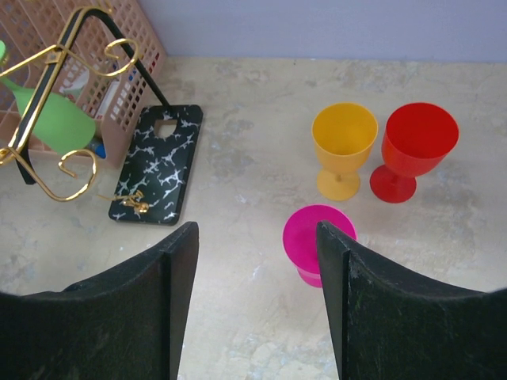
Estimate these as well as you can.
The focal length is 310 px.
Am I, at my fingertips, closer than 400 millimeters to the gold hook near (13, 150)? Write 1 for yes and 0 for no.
1
